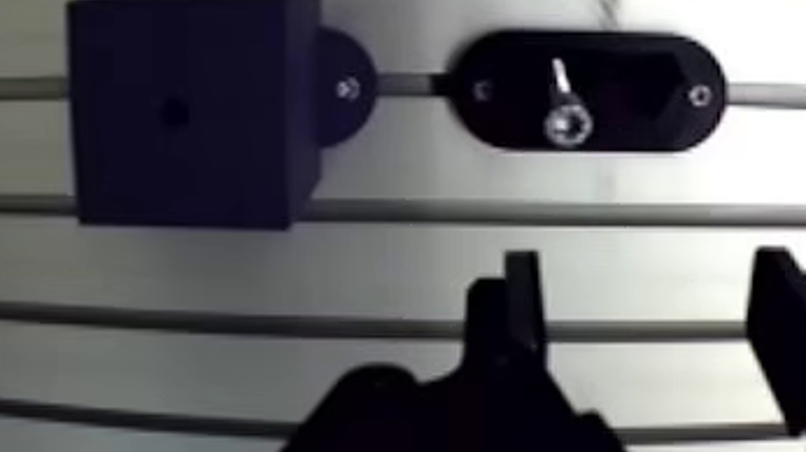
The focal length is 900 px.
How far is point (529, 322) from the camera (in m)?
0.15
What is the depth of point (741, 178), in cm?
35.1
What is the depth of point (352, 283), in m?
0.36
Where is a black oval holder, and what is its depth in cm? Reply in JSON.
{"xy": [674, 89], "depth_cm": 32.6}
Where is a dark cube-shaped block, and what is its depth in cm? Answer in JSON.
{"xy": [192, 103], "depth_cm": 26.8}
